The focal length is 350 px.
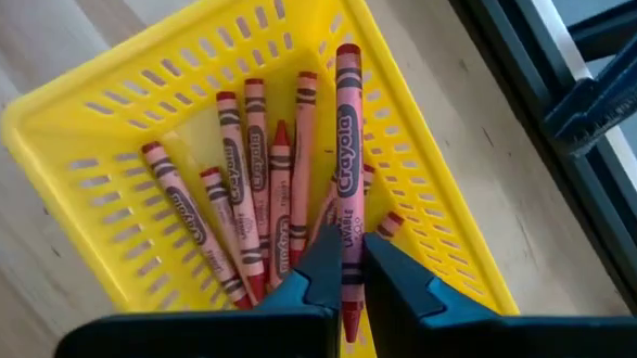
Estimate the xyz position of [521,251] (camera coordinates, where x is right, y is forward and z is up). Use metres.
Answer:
(0.105, 0.178, -0.037)

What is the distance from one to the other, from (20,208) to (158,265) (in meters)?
0.080

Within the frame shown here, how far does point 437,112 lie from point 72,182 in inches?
5.94

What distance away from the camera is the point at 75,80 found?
0.341ft

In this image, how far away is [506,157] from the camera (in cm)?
17.2

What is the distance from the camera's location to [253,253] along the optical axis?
15.1cm

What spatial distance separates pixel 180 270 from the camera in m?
0.147

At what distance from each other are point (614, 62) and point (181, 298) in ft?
0.673

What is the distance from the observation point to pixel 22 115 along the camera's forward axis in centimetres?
10.3

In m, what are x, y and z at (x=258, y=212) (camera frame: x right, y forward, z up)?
(-0.026, 0.154, -0.015)

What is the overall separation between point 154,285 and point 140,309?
14 millimetres

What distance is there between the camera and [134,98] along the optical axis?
0.124 metres

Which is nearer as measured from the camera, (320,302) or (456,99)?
(320,302)

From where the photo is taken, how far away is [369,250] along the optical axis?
0.090m

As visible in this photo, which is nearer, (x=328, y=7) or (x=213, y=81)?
(x=328, y=7)

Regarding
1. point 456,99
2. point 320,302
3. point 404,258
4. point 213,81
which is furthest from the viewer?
point 456,99

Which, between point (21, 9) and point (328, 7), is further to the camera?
point (21, 9)

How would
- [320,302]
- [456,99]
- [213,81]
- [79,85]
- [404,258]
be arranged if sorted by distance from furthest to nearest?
[456,99] → [213,81] → [79,85] → [404,258] → [320,302]

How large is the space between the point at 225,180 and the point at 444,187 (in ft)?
0.315

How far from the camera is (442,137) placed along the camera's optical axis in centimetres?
17.0

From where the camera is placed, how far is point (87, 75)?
0.104 m

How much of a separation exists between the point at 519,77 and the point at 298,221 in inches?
4.75

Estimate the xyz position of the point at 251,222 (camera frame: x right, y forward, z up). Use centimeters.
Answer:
(-2.9, 15.2, -1.9)
